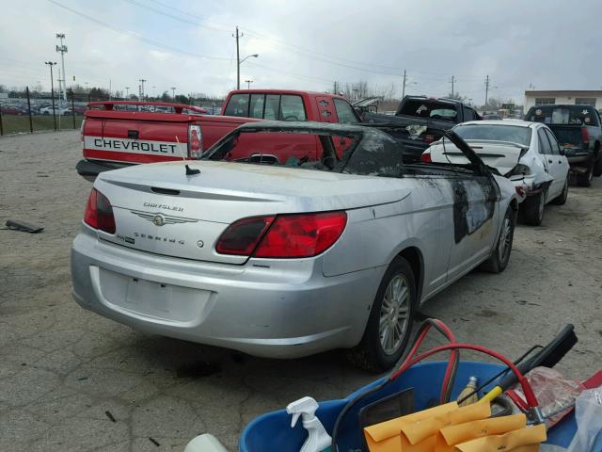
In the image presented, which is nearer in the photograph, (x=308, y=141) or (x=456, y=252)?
(x=456, y=252)

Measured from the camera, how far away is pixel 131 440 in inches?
105

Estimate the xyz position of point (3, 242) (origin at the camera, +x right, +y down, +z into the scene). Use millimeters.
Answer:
(-3298, 182, 6270)

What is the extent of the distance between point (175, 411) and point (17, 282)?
2.70 metres

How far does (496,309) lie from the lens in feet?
15.6

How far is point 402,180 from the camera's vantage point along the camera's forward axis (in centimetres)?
362

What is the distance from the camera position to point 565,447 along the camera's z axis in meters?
1.97

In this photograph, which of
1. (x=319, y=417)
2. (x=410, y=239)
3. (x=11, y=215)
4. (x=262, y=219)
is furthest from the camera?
(x=11, y=215)

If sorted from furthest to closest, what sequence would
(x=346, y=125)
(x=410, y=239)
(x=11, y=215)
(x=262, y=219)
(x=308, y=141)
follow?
(x=11, y=215) > (x=308, y=141) > (x=346, y=125) > (x=410, y=239) > (x=262, y=219)

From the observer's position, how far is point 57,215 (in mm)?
7852

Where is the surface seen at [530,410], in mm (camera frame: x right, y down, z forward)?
(815, 652, 2006)

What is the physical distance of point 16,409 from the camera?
2904 millimetres

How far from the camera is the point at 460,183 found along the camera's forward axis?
441 centimetres

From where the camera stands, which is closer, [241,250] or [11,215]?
[241,250]

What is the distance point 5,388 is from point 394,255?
2.29 m

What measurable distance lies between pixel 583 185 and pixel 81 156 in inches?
532

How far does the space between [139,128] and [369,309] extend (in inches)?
183

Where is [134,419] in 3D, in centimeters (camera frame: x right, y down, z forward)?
(-84, 98, 286)

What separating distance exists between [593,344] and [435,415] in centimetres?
272

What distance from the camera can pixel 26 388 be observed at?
3119 millimetres

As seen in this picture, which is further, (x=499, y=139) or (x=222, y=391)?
(x=499, y=139)

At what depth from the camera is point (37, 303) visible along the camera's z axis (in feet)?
14.4

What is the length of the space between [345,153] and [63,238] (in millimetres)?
4153
